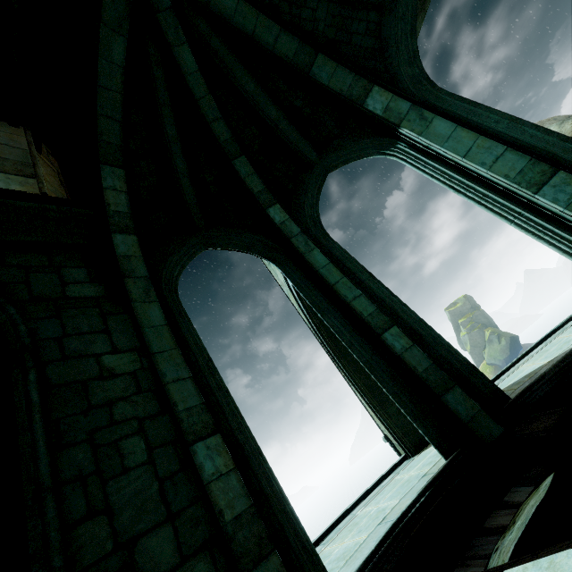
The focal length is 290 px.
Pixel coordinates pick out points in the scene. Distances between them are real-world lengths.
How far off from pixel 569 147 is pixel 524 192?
770mm

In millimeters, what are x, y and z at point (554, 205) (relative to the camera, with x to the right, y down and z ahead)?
(3892, -1172, 4145)

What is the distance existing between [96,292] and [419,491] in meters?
5.09

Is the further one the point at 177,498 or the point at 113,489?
the point at 177,498

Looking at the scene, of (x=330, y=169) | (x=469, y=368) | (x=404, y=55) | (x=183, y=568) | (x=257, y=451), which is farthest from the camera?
(x=330, y=169)

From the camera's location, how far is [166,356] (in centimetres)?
372

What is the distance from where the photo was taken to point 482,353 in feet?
205

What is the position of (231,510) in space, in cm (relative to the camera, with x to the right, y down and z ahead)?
(-53, 216, 274)

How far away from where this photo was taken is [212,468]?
116 inches

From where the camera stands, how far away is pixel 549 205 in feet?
13.8

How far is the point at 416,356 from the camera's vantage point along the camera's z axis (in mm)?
4453

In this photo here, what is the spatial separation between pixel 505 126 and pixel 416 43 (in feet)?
7.95

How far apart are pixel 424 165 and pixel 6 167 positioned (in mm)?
7212

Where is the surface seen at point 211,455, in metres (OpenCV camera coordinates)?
(-0.79, 1.80, 3.04)

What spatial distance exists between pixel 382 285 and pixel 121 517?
16.2 ft

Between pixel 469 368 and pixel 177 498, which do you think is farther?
pixel 469 368

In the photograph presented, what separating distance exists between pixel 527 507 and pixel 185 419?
3.64 meters

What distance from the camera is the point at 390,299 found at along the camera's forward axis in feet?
17.5

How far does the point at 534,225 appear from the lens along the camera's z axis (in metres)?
4.59

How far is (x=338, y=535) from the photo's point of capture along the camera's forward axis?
5273 millimetres

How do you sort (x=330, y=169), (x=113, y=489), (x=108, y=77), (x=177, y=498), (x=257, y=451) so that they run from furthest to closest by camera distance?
(x=330, y=169) → (x=108, y=77) → (x=257, y=451) → (x=177, y=498) → (x=113, y=489)

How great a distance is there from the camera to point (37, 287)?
3.69 meters

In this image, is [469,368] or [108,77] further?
[108,77]
